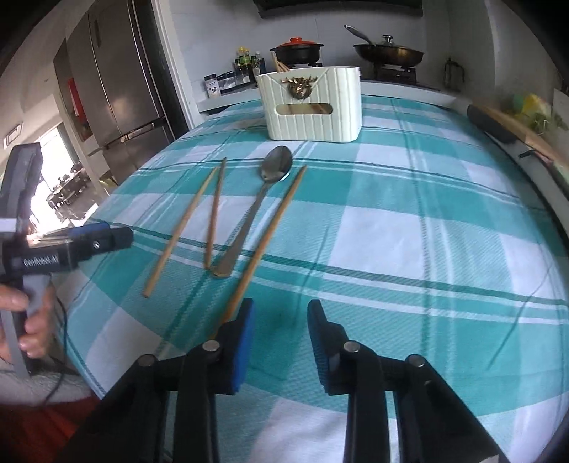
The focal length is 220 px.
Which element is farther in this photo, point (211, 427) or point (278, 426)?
point (278, 426)

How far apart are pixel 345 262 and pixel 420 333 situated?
0.08m

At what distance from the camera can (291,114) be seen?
1.017 feet

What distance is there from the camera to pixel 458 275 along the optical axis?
0.13 m

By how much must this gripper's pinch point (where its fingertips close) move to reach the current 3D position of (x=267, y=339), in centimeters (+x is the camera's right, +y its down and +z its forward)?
(-0.9, 2.3, 0.2)

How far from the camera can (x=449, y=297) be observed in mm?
121

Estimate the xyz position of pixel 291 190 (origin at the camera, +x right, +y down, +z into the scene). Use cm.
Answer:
(1.2, -6.1, 23.6)

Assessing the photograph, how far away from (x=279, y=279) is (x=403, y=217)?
0.425 ft

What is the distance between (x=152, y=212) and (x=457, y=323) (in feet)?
1.19

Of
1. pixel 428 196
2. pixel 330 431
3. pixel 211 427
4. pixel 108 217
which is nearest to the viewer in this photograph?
pixel 211 427

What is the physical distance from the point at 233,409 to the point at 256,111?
705mm

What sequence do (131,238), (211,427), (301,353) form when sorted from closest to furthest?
(211,427)
(301,353)
(131,238)

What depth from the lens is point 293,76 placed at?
0.26 meters

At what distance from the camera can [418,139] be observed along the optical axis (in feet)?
0.99

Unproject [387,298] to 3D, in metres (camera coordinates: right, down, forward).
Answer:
(0.073, 0.036, 0.134)

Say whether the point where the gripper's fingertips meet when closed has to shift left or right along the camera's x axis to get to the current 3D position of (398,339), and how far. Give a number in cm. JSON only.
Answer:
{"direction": "right", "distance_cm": 7.2}

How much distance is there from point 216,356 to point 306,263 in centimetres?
11.0

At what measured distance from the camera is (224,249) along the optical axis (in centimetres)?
19.3

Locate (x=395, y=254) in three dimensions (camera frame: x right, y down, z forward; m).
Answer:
(0.092, 0.007, 0.158)

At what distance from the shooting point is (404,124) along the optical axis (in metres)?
0.36

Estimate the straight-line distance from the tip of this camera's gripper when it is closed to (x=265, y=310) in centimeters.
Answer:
2.2

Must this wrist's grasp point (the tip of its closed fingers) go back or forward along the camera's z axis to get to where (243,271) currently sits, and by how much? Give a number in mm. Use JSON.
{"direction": "forward", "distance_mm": 43}

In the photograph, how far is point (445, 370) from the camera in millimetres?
89

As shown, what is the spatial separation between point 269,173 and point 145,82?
0.98 m

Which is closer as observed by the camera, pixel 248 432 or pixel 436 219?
pixel 248 432

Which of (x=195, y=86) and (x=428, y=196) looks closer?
(x=428, y=196)

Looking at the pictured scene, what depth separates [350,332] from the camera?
4.89 inches
